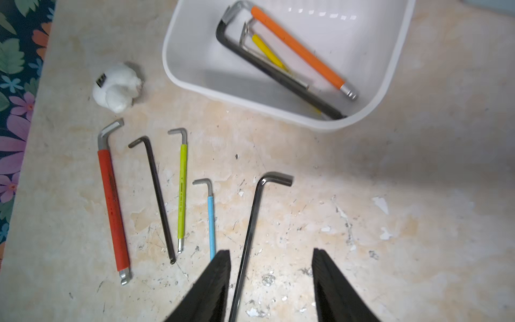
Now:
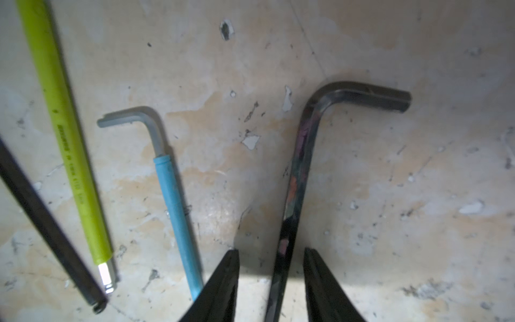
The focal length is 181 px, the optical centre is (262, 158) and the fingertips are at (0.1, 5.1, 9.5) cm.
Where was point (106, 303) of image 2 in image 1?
[175, 261]
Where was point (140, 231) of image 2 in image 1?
[196, 227]
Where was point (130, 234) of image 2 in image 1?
[192, 228]
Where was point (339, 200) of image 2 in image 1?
[272, 220]
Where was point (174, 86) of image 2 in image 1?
[218, 172]
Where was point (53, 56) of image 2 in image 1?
[184, 161]
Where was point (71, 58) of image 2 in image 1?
[189, 162]
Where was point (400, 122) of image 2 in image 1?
[293, 190]
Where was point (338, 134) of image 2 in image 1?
[271, 193]
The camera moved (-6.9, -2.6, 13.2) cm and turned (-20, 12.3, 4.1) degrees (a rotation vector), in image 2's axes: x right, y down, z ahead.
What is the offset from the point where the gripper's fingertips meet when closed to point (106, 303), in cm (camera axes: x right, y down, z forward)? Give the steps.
Same point in image 1: (175, 261)
Lens distortion: small
Without the rotation = (175, 261) rotated by (20, -12.3, -4.1) degrees = (143, 203)
Shift in y = 203 - 303 = -100 px
Pixels from centre = 203 - 158 = 45 px
Depth = (focal length * move down - pixels from centre * move ahead) / shift = (181 * (-2.6) - 45 * 13.2) / (-100) = (-470.6 - 594) / (-100) = -1064.6 / (-100) = 10.6 cm
Right of the camera: about -9.2 cm
Down from the camera: about 7.9 cm
From the fingertips = (right, down, depth) - fingertips = (-9.2, 7.9, 10.6) - (0.1, 5.1, 9.5) = (-9.3, 2.8, 1.1) cm
Between the fingers? no
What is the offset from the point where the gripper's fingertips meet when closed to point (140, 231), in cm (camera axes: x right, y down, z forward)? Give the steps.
Same point in image 1: (196, 227)
Lens distortion: small, but non-square pixels can throw off triangulation
Estimated depth: about 9.4 cm
Right of the camera: about -6.3 cm
Down from the camera: about 3.6 cm
From the fingertips = (right, down, depth) - fingertips = (-6.3, 3.6, 9.4) - (0.1, 5.1, 9.5) = (-6.4, -1.5, -0.1) cm
Between the fingers? no
